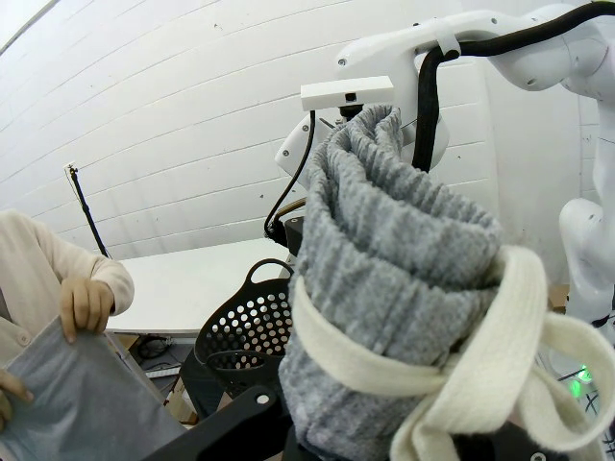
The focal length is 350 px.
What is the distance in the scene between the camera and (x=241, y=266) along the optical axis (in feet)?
4.051

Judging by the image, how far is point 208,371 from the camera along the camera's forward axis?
0.491 meters

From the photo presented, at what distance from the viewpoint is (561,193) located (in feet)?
4.898

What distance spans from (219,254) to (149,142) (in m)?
0.832

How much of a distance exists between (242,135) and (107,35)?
998 millimetres

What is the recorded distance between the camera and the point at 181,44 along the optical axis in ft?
4.823

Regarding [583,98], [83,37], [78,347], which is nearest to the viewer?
[78,347]

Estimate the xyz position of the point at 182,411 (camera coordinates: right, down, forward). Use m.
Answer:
(-0.682, 0.973, 1.662)

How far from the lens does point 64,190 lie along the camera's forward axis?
1881mm

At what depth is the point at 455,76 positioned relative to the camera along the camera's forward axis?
4.483 feet

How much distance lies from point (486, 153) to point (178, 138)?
1552 millimetres

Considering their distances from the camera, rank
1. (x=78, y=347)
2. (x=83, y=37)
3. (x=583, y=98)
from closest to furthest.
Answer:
(x=78, y=347), (x=583, y=98), (x=83, y=37)

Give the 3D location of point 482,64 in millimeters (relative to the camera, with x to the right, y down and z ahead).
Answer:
(806, -776, 1307)

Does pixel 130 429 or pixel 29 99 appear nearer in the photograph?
pixel 130 429

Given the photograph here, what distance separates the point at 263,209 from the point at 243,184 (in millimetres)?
165

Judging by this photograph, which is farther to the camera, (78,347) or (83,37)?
(83,37)

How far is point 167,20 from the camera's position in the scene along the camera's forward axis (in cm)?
141.5

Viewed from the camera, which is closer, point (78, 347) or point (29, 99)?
point (78, 347)

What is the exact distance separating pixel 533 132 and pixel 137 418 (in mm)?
1867

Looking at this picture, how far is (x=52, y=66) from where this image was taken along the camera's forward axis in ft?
5.020

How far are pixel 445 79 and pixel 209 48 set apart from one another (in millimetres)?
1124

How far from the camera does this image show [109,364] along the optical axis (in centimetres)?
49.8

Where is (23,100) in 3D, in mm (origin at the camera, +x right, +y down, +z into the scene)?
(-1881, -898, 1628)
